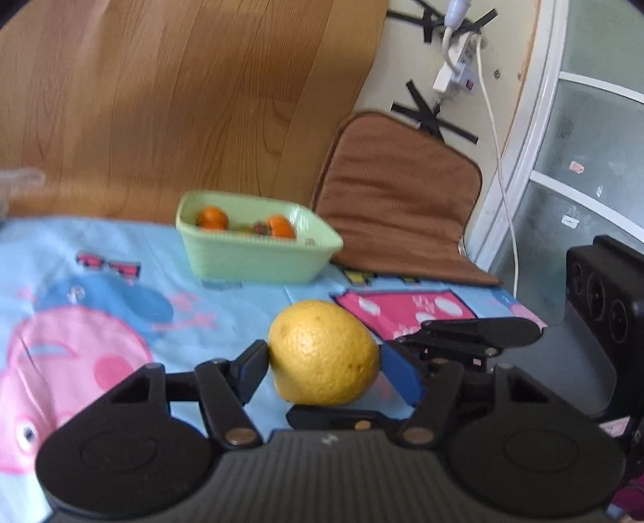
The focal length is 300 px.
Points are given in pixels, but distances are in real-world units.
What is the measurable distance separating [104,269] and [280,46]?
1.164 ft

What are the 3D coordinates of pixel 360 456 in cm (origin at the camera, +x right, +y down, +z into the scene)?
(0.6, 3.6, 5.3)

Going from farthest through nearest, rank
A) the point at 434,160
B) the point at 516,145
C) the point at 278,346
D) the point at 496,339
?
the point at 516,145 > the point at 434,160 > the point at 496,339 > the point at 278,346

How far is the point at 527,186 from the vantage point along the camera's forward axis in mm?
559

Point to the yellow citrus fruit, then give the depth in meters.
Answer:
(324,353), 0.135 meters

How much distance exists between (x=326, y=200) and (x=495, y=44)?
539 millimetres

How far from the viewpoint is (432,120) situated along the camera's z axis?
48.5cm

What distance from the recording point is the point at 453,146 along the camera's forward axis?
21.04 inches

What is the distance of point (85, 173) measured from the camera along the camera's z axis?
31.7 centimetres

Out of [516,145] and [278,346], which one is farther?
[516,145]

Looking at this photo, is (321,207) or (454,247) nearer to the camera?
(321,207)

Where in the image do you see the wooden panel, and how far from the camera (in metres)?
(161, 101), 0.310 metres

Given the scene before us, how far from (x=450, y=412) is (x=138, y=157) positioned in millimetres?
464

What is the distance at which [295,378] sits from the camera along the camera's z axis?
0.136 m

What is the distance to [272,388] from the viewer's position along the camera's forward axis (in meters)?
0.185

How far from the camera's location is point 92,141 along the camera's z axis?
0.977 ft

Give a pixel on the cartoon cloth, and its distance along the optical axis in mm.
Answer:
(121, 281), 226 mm

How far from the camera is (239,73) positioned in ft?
1.069

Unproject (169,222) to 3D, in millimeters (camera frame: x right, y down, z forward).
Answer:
(-235, -80, 390)

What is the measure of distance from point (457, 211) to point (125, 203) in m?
0.637
